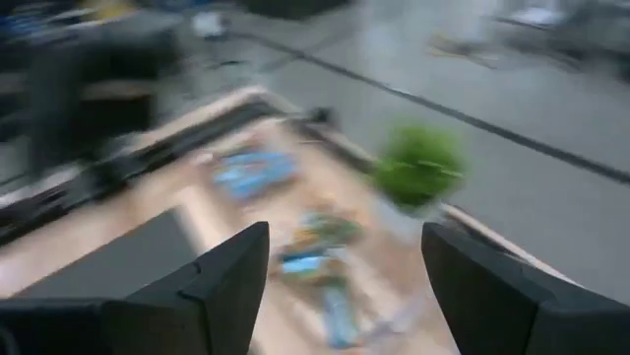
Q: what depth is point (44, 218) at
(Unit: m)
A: 0.566m
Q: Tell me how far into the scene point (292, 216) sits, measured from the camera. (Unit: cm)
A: 49.0cm
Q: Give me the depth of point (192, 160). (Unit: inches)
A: 25.5in
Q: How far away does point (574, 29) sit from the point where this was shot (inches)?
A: 97.6in
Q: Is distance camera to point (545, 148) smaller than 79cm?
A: Nope
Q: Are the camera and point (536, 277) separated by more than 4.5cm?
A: Yep
